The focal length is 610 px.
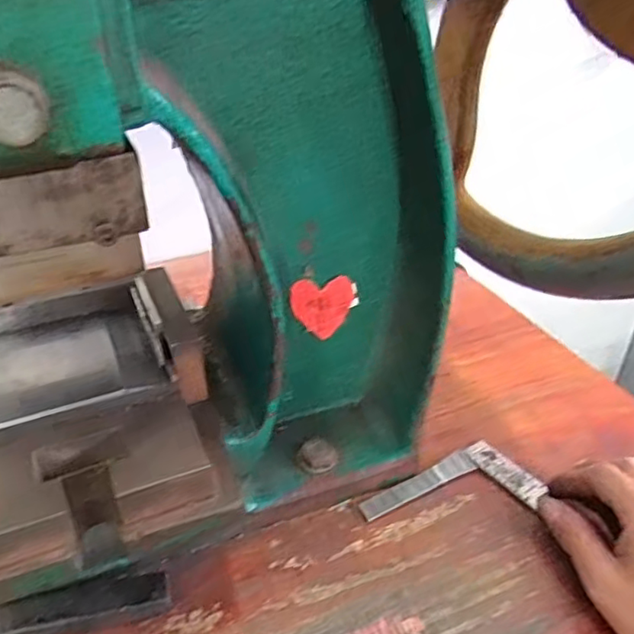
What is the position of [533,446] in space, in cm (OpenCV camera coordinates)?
(14.9, 8.9, 41.9)

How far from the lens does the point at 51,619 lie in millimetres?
296

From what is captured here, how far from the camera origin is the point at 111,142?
0.187 m

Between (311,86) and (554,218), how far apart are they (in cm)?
16.1

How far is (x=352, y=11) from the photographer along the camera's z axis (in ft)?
0.911

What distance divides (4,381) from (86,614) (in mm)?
123

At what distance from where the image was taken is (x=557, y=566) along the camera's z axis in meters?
0.335

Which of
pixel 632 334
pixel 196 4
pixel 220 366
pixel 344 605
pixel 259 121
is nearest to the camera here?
pixel 196 4

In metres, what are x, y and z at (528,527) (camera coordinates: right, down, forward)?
(0.125, 0.124, 0.358)

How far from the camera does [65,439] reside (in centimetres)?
27.7

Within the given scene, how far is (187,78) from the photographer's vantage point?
264 mm

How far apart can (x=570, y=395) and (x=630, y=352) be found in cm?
75.3

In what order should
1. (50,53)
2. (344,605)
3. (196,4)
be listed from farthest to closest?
(344,605)
(196,4)
(50,53)

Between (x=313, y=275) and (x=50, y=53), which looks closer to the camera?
(x=50, y=53)

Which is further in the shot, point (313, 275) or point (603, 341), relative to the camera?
point (603, 341)

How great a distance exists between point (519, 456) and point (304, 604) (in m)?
0.184

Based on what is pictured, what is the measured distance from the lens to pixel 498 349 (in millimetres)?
504

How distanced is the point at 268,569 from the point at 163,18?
27.7 centimetres

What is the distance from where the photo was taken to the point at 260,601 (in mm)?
316

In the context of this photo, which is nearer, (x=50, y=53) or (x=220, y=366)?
(x=50, y=53)

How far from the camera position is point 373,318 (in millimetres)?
380

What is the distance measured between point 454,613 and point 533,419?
0.170 meters

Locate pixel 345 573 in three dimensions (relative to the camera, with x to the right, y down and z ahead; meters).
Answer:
(0.016, 0.142, 0.333)
